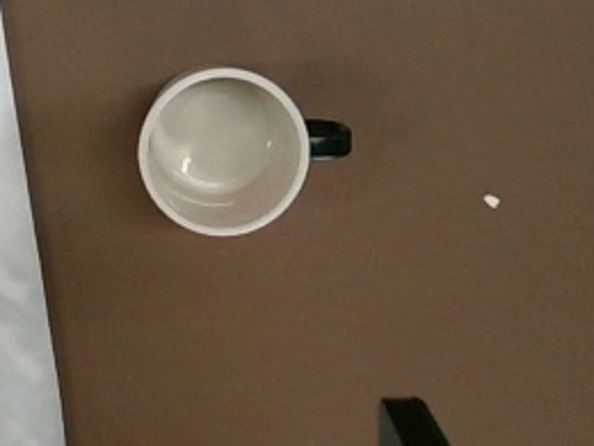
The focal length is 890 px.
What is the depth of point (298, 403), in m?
0.597
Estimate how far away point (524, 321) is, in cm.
59.3
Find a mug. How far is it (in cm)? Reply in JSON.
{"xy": [227, 145], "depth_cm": 57.2}
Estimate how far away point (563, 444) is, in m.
0.603
